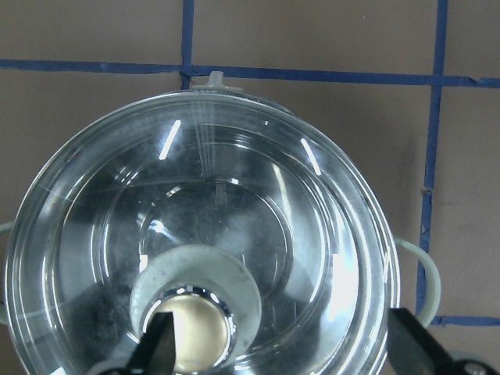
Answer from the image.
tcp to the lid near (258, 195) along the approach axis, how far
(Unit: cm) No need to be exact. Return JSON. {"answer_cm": 15}
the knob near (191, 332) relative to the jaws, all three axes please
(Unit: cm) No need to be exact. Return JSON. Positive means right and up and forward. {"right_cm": -4, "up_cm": -1, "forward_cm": 0}
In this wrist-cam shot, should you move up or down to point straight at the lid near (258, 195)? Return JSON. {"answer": "up"}
